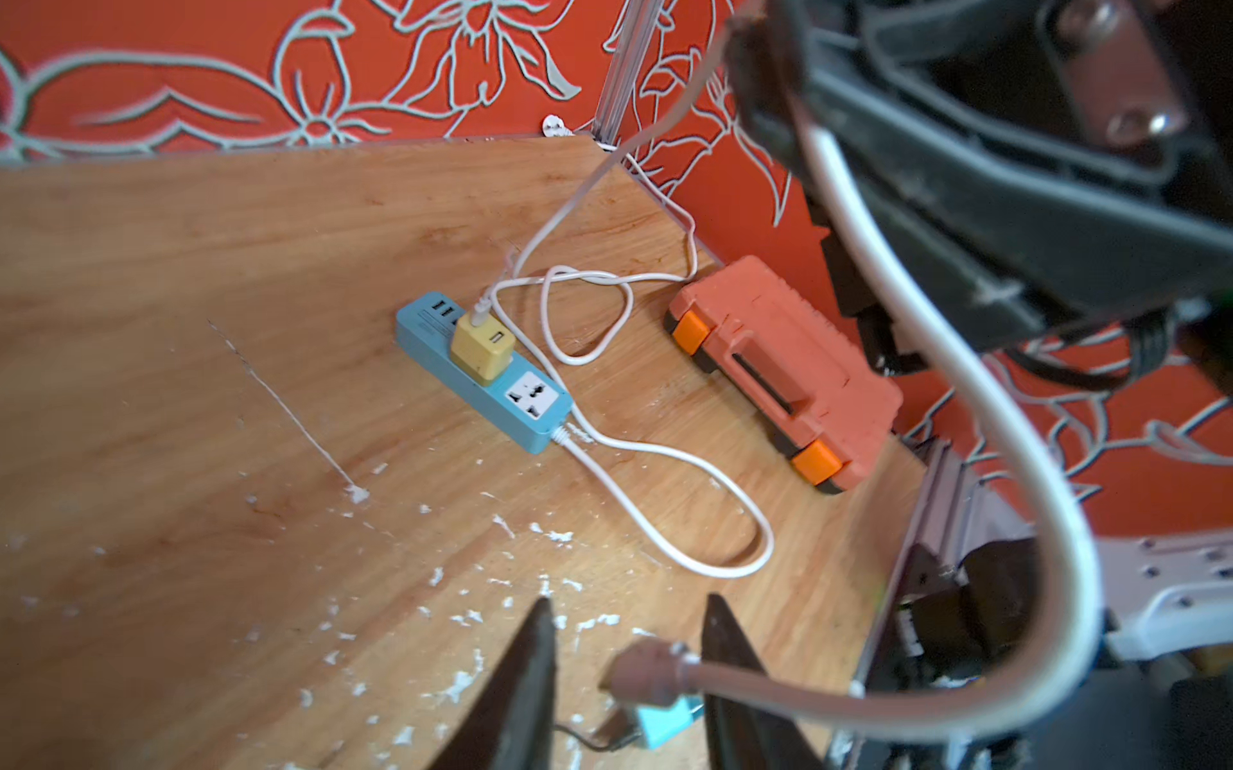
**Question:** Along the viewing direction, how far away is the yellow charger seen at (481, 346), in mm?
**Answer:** Its depth is about 318mm.

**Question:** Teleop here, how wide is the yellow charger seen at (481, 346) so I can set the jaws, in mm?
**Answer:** Around 47mm across.

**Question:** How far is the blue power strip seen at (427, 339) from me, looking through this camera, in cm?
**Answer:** I'd say 35.5cm.

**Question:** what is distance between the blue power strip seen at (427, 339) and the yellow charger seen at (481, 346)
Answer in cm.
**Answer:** I'd say 6.8cm.

